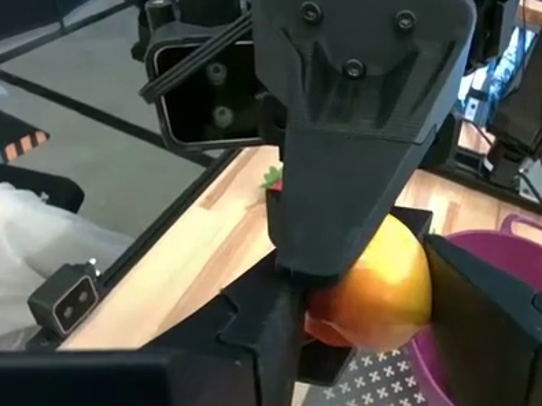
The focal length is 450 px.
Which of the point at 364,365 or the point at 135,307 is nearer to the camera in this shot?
the point at 364,365

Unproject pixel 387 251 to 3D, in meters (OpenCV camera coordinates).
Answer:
(0.024, 0.010, 0.092)

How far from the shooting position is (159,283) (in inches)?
19.28

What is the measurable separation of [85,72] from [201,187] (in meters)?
1.95

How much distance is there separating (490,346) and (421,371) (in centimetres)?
18.2

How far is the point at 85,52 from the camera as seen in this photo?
2391 mm

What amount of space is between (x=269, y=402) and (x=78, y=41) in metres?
2.74

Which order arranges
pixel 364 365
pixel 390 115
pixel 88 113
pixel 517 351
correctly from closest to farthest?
pixel 517 351, pixel 390 115, pixel 364 365, pixel 88 113

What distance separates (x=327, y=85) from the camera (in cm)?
11.2

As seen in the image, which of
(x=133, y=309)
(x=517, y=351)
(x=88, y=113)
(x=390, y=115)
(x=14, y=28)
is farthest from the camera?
(x=14, y=28)

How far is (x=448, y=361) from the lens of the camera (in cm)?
8.7

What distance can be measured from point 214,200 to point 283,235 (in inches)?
19.62

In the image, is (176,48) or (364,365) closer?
(176,48)

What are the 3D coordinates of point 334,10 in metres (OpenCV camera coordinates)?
(0.016, -0.050, 0.112)

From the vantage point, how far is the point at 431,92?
100 millimetres

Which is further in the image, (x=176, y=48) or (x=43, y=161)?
(x=43, y=161)

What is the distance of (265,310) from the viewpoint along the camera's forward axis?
71mm

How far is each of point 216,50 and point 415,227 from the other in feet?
0.31

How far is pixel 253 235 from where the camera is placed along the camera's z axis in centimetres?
54.6

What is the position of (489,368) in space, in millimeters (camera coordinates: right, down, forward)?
(35, 27, 69)

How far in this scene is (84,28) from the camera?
257.8cm

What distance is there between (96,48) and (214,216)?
7.260 feet

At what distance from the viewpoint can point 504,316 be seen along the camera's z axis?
63 millimetres
